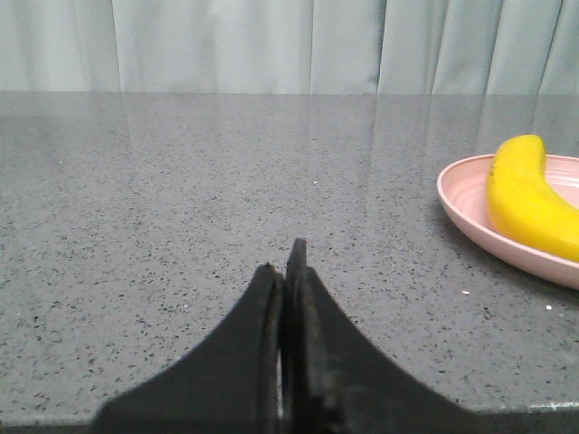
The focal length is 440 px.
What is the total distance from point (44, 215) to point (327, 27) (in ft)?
1.744

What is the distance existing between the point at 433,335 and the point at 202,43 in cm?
62.5

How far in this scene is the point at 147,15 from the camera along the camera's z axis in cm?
69.2

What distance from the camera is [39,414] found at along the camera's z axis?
180mm

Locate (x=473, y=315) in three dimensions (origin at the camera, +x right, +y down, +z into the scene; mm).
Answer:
(98, 63, 238)

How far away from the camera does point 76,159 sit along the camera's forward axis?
1.470 feet

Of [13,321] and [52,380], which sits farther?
[13,321]

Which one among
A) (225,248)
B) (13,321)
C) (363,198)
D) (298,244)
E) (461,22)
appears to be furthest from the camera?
(461,22)

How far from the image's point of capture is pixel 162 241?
30.4 centimetres

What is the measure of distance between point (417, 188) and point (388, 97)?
1.285 ft

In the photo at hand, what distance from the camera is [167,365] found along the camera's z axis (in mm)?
203

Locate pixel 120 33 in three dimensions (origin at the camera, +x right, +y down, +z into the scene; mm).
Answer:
(-266, -258, 702)

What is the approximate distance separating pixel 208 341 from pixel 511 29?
0.818 m

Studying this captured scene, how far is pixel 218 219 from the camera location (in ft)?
1.100

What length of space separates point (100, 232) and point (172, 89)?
0.483m

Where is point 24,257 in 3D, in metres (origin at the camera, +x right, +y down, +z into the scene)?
(-0.168, 0.038, 0.283)

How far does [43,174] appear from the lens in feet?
1.351

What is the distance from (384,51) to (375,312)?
58.8 cm

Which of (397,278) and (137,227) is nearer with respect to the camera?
(397,278)

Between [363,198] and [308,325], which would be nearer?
[308,325]

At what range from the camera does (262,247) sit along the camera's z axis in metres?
0.299

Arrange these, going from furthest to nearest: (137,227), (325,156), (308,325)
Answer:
1. (325,156)
2. (137,227)
3. (308,325)

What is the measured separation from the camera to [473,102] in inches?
28.08
